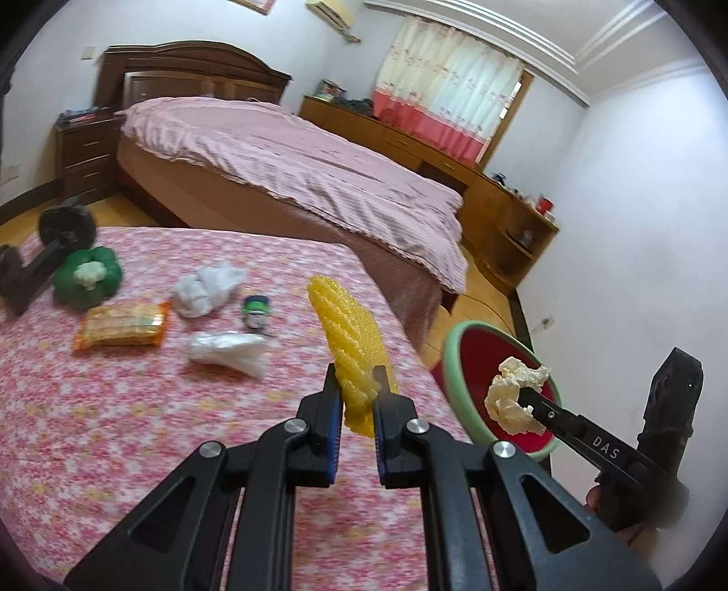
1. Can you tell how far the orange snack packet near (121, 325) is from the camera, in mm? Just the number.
177
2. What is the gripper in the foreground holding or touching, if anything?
It is holding a yellow, bumpy-textured object between its jaws.
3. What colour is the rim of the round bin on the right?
Light green
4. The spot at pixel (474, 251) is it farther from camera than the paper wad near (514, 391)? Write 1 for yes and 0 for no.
1
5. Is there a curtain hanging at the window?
Yes, a curtain is hanging at the window.
